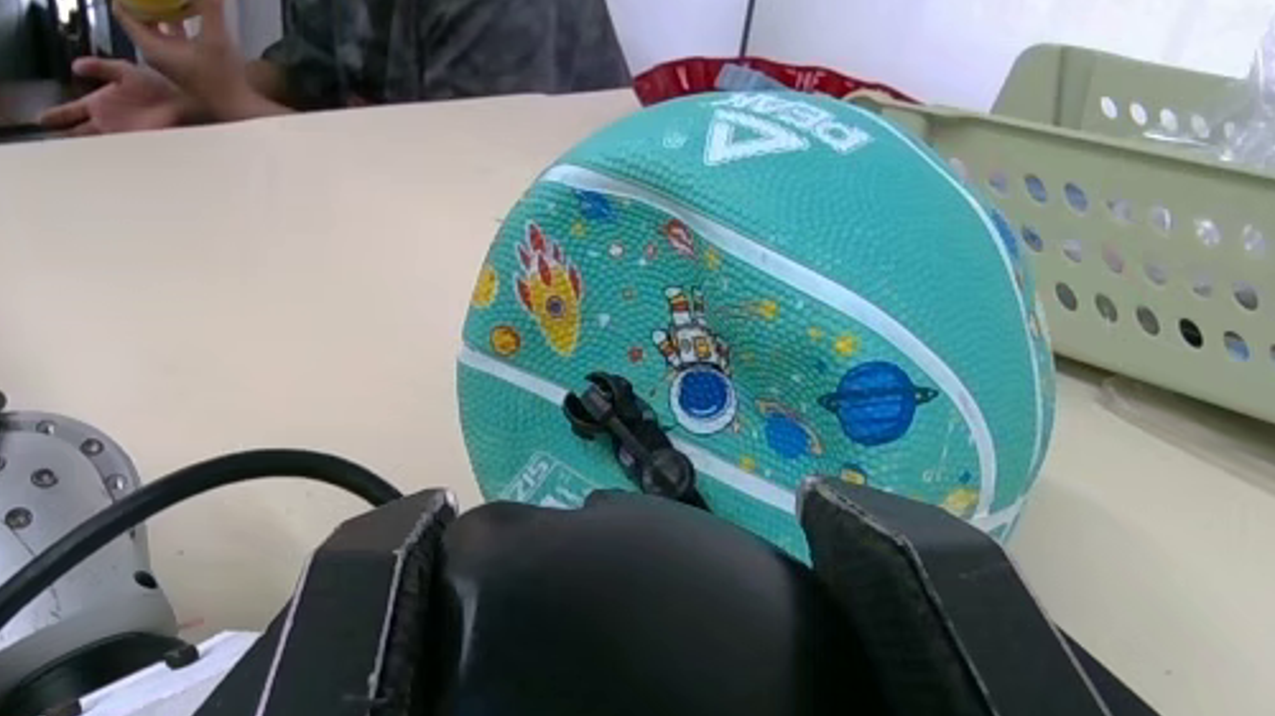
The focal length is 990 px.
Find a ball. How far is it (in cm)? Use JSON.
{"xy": [817, 304], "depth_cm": 23.6}
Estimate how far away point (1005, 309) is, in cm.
25.0
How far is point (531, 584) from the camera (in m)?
0.077
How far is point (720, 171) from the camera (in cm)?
25.3
